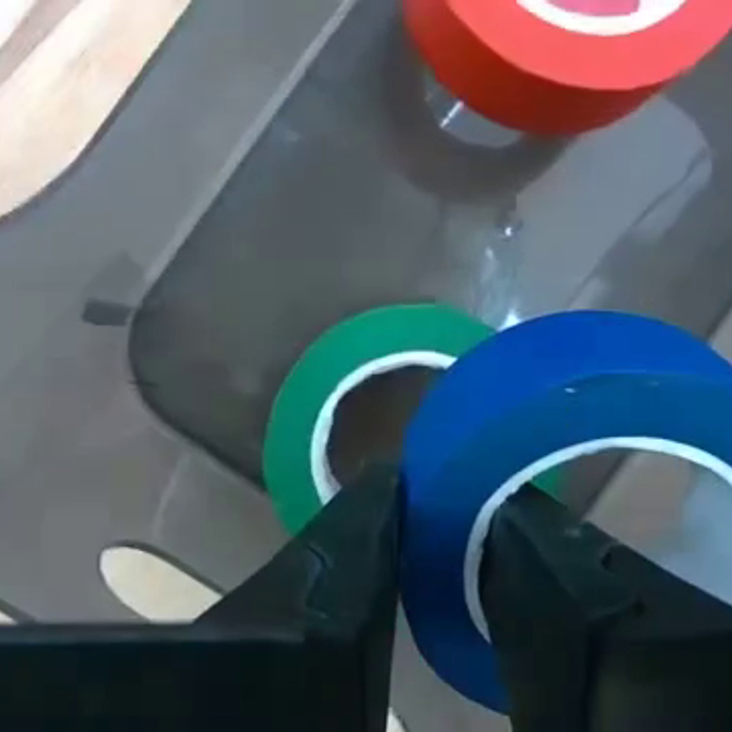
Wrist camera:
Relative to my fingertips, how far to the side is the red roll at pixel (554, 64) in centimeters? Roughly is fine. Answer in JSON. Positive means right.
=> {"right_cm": 2}
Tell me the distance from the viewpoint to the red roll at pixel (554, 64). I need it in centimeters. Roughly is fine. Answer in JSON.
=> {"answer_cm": 12}
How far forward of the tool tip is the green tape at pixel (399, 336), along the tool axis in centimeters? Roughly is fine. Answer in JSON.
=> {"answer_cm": 5}
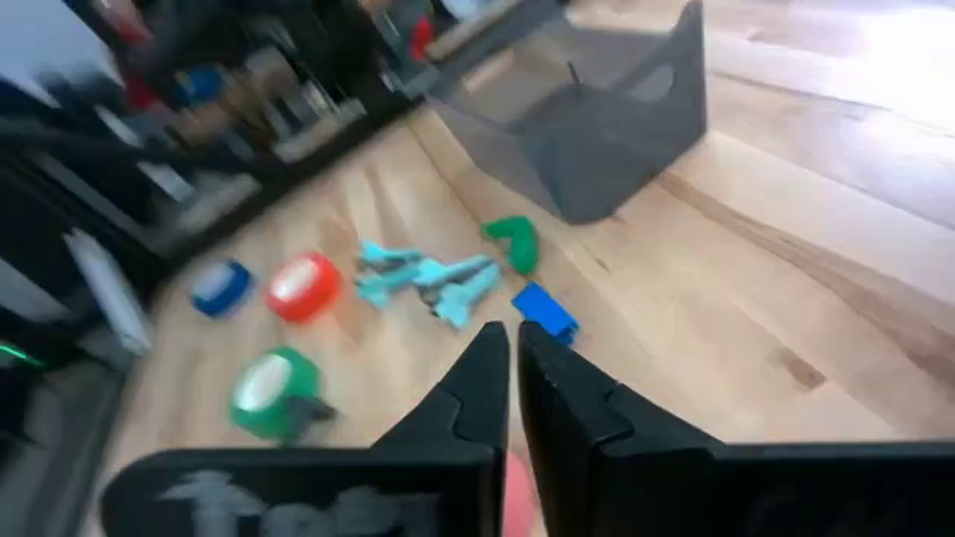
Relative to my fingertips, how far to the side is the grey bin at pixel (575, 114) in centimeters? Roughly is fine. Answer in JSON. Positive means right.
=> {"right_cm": 4}
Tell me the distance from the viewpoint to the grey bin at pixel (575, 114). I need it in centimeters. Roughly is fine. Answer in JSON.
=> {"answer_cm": 27}
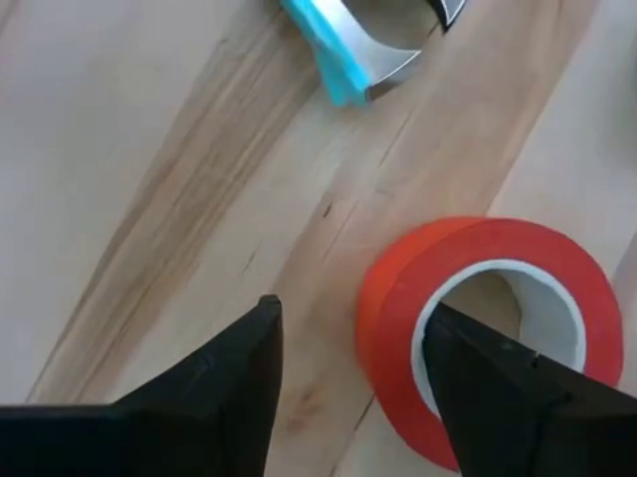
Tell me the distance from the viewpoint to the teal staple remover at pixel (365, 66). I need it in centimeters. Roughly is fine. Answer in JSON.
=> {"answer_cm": 12}
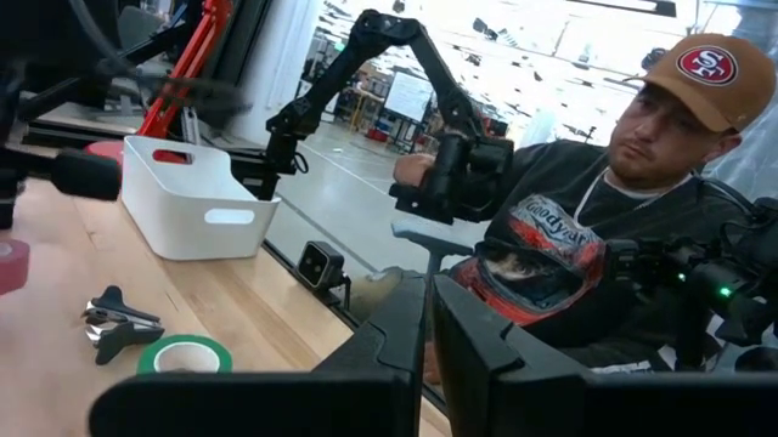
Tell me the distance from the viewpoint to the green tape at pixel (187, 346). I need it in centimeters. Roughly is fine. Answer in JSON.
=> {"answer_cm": 30}
